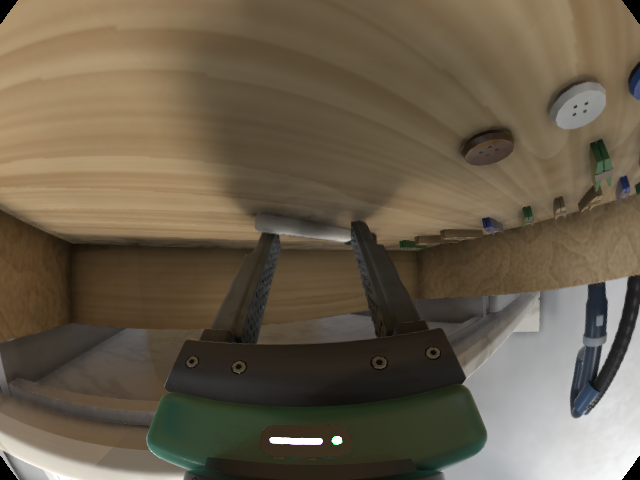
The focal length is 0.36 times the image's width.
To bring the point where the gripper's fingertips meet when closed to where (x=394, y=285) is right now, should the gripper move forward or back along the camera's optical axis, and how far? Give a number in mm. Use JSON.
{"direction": "back", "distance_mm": 73}

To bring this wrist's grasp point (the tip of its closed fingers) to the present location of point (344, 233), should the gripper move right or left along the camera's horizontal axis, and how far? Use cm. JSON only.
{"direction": "right", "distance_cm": 2.3}

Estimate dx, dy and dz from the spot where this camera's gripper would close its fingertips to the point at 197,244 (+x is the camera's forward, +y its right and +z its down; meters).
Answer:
(0.059, -0.129, 0.009)

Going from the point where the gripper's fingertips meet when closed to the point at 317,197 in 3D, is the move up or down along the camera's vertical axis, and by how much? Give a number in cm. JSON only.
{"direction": "up", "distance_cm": 1.9}

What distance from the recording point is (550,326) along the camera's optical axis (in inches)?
17.40

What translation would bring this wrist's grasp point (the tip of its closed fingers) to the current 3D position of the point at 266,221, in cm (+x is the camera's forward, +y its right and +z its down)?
(-3.4, -2.8, -0.7)

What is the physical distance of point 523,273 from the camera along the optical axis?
0.237 metres

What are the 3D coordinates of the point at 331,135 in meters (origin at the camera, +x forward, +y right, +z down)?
(0.068, 0.004, -0.033)

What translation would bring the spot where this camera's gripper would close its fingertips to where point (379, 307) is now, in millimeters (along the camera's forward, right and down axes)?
(-82, 27, 30)

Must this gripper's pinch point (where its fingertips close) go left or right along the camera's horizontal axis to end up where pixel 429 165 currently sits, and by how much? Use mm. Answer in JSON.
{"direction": "right", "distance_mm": 50}

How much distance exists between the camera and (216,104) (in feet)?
0.157

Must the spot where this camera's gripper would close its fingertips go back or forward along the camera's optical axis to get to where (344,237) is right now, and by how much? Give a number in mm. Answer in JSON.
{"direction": "forward", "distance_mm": 19}

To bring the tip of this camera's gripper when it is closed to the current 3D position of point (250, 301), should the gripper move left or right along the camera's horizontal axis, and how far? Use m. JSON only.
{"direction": "left", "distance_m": 0.026}

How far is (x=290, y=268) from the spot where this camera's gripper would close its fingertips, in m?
0.138

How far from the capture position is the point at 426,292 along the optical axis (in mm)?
395

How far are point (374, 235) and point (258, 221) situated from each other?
0.124 m

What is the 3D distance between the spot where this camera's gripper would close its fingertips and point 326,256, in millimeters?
159

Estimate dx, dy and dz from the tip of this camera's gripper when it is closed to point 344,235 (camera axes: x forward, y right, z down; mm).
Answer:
(19, 23, 0)
